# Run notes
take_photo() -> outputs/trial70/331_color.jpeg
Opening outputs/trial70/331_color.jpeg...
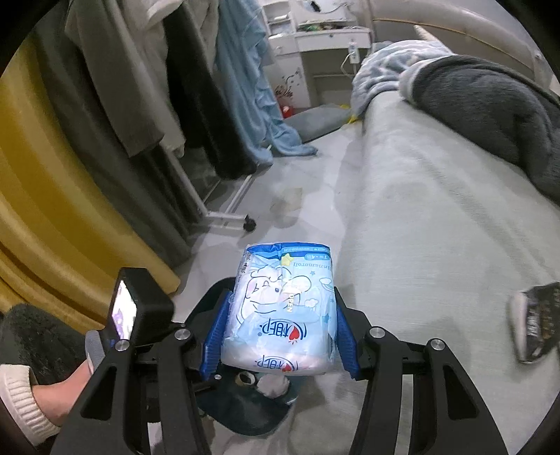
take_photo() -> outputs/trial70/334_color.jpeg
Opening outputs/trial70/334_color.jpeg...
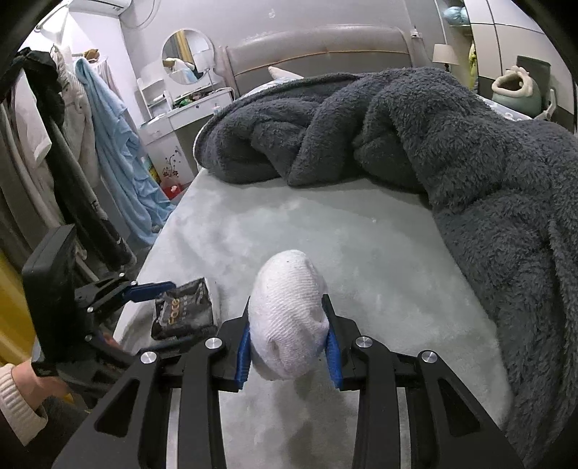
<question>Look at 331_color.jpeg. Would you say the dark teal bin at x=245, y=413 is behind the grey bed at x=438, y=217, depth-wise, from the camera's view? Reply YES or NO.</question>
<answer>YES.</answer>
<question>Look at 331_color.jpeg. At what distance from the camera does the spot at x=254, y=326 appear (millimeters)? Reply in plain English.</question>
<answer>About 96 millimetres.</answer>
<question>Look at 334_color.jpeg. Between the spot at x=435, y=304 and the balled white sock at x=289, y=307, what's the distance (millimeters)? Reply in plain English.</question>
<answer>The distance is about 133 millimetres.</answer>
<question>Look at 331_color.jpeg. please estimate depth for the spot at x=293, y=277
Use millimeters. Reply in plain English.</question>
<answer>Depth: 113 millimetres.</answer>
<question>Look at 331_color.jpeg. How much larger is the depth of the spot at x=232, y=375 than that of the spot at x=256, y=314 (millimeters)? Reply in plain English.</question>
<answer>It's 365 millimetres deeper.</answer>
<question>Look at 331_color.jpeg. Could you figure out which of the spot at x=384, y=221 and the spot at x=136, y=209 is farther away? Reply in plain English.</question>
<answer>Probably the spot at x=136, y=209.</answer>
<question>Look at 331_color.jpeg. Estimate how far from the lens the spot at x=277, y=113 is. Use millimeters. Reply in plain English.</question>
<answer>It's 1096 millimetres away.</answer>
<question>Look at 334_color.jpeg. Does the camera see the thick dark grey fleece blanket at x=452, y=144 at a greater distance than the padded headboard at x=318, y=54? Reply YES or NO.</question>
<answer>NO.</answer>
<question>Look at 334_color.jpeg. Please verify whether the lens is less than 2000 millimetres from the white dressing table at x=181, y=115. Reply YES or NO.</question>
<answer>YES.</answer>
